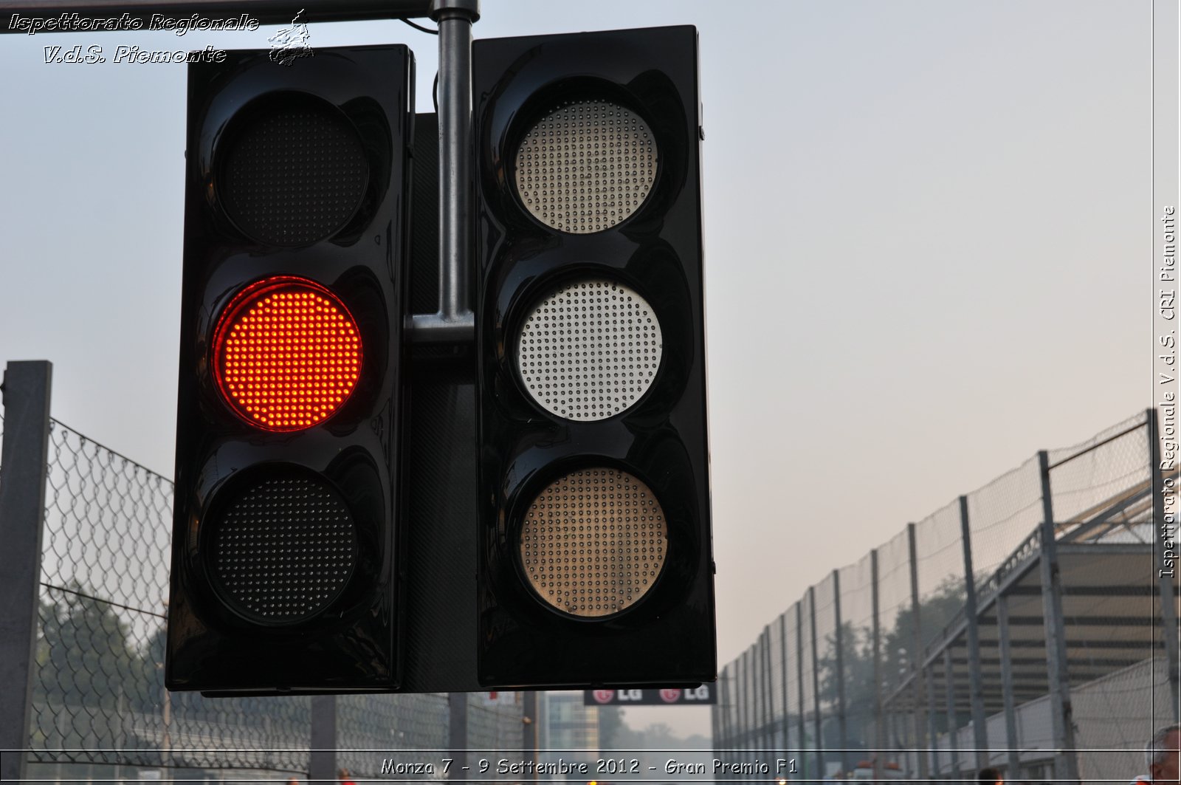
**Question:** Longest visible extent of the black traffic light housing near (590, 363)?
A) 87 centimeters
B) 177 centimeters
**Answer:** A

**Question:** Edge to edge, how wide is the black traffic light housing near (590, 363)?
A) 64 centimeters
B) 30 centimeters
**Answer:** B

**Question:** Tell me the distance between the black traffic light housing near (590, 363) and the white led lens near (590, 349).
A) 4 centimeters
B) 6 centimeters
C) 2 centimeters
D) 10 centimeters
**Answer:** C

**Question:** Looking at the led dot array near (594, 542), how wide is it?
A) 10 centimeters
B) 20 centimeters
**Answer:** B

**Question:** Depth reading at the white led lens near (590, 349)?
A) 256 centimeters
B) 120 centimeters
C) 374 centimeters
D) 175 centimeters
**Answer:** A

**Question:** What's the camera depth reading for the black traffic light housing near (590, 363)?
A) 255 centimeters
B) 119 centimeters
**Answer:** A

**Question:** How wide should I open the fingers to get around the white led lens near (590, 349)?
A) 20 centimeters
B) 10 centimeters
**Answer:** A

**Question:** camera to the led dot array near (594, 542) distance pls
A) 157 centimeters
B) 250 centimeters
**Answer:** B

